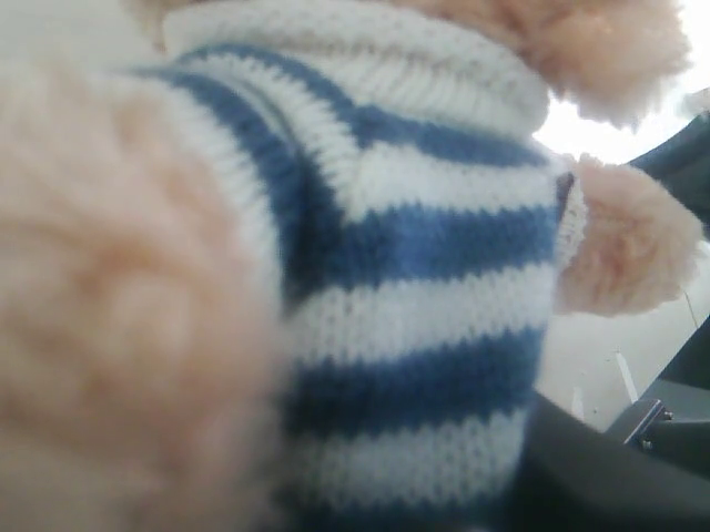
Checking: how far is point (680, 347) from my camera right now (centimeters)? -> Close to 71.3 centimeters.
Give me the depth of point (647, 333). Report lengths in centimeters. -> About 65.0 centimeters from the camera.
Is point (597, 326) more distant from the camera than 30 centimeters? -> Yes.
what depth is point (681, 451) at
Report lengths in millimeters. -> 467 millimeters.
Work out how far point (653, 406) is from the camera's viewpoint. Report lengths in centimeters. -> 53.6 centimeters from the camera.
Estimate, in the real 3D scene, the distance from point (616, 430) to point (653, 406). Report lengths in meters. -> About 0.056 meters.
